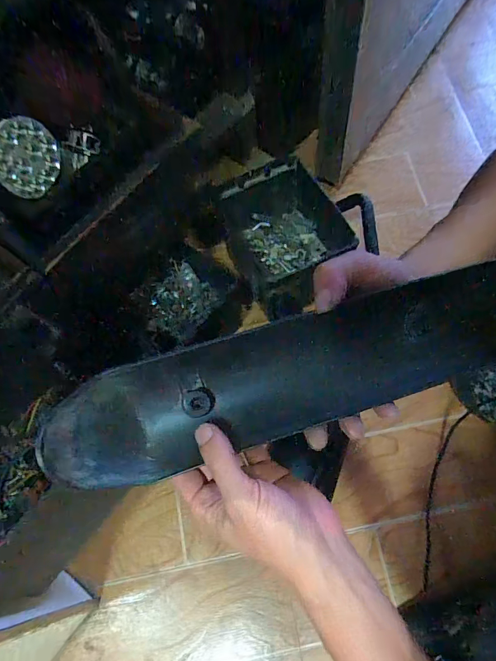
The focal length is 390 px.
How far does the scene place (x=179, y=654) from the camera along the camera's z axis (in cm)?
48.1

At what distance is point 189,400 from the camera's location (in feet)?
0.951

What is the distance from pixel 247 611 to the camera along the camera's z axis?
0.507 m

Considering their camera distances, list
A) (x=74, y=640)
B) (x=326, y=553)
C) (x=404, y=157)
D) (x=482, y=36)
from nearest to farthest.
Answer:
1. (x=326, y=553)
2. (x=74, y=640)
3. (x=404, y=157)
4. (x=482, y=36)

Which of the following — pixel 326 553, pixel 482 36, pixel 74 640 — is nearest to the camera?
pixel 326 553

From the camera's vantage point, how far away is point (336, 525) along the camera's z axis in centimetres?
25.9

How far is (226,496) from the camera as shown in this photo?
0.238 metres

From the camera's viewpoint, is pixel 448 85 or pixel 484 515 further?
pixel 448 85

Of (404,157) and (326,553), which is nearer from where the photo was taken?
(326,553)

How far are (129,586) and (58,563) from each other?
109mm

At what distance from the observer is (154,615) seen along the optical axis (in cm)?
51.4

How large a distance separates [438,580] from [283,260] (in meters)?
0.594

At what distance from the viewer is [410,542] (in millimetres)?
532

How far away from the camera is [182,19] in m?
0.593

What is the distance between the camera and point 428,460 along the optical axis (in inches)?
22.91

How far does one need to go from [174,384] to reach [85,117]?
482mm

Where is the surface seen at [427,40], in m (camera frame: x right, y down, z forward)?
(0.394, -0.583, 0.976)

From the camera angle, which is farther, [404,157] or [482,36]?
[482,36]

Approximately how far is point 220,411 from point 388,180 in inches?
30.06

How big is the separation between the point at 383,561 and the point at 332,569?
39.5cm

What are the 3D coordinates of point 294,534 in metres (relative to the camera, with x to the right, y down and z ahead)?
(0.031, 0.136, 0.227)

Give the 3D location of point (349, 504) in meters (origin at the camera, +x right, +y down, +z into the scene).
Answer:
(0.167, 0.288, 0.568)

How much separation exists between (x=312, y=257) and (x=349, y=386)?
491 millimetres
